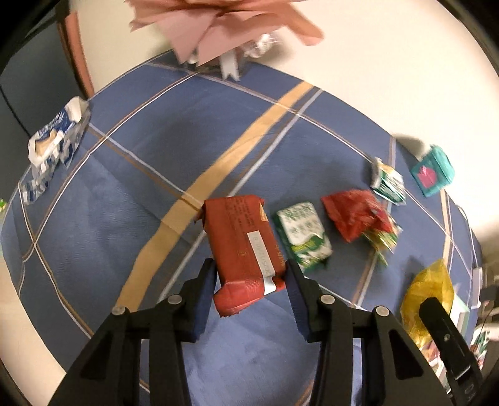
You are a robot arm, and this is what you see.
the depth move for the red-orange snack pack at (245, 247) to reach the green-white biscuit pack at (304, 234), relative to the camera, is farther
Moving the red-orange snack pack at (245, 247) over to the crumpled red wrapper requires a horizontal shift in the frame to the right.
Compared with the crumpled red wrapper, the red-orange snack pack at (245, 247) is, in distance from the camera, closer.
